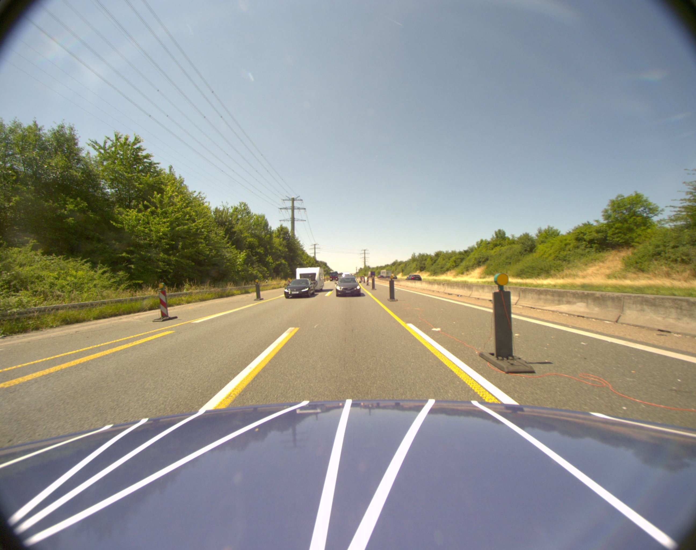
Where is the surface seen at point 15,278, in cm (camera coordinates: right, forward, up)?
(-1404, 1028, -2)

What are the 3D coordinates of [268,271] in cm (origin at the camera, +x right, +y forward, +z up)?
(-1321, 4014, 95)

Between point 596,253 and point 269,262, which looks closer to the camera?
point 596,253

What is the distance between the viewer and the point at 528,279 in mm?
36408

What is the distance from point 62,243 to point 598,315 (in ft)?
92.1

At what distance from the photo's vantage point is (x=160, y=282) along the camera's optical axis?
20667mm

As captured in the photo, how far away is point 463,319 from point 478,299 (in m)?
6.33

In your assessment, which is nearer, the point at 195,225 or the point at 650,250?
the point at 195,225

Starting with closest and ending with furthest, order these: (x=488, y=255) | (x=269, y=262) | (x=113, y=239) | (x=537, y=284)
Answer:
(x=113, y=239) < (x=537, y=284) < (x=269, y=262) < (x=488, y=255)

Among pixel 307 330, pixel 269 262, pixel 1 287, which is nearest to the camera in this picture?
pixel 307 330

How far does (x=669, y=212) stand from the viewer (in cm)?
2411

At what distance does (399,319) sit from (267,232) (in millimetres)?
48183

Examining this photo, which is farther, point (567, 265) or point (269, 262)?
point (269, 262)

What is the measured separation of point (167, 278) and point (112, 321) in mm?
11259

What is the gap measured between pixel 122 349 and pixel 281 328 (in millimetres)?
3974

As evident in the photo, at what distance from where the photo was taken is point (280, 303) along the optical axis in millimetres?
15505

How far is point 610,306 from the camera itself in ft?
22.9

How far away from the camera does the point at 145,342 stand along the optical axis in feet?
22.3

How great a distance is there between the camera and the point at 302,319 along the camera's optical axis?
9.54 metres

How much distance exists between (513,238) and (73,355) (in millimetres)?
70052

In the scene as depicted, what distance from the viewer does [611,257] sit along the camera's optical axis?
29809mm

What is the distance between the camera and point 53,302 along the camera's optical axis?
1130 cm

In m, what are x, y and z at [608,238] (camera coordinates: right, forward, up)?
(32.69, 30.88, 5.02)
